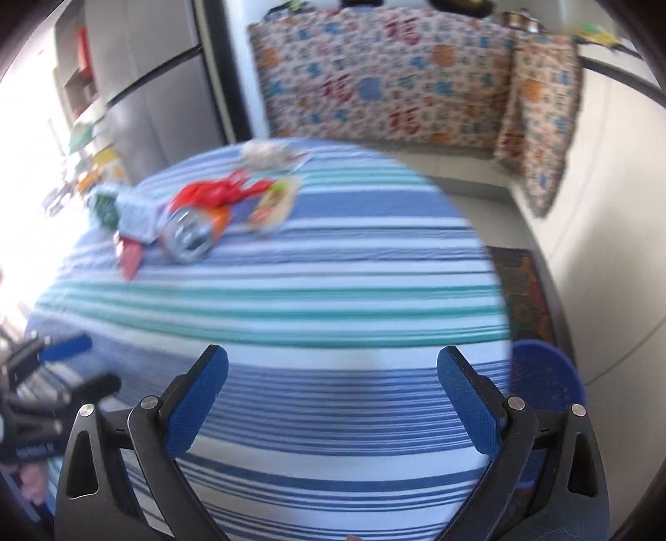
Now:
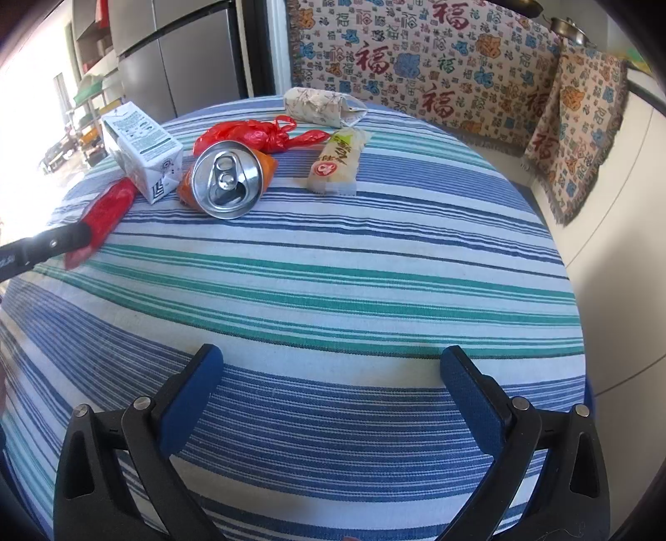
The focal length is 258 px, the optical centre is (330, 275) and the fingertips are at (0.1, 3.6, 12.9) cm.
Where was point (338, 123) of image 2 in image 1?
[283, 170]
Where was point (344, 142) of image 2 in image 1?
[278, 190]
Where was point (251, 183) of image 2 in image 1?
[206, 235]
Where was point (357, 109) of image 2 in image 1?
[301, 153]
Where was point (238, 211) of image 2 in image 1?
[199, 256]
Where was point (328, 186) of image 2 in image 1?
[263, 230]
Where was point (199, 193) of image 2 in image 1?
[170, 245]
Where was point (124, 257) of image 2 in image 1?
[125, 294]
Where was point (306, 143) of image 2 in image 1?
[256, 192]
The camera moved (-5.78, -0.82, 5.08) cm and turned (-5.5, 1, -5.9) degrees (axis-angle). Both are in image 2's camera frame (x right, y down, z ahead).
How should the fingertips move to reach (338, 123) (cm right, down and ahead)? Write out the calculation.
In image 1: (283, 170)
Lens distortion: too large to triangulate
Depth ≈ 24.8 cm
Right of the camera ≈ 0.9 cm
Down from the camera ≈ -16.6 cm
From the fingertips = (right, down, depth) − fingertips = (0.9, -16.6, 24.8) − (0.1, 3.6, 12.9) = (0.8, -20.2, 11.9) cm
Between the fingers? no
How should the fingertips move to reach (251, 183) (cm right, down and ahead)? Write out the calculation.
In image 1: (206, 235)
Lens distortion: too large to triangulate
Depth ≈ 15.6 cm
Right of the camera ≈ -5.2 cm
Down from the camera ≈ -6.0 cm
From the fingertips = (right, down, depth) − fingertips = (-5.2, -6.0, 15.6) − (0.1, 3.6, 12.9) = (-5.3, -9.6, 2.7) cm
Between the fingers? no
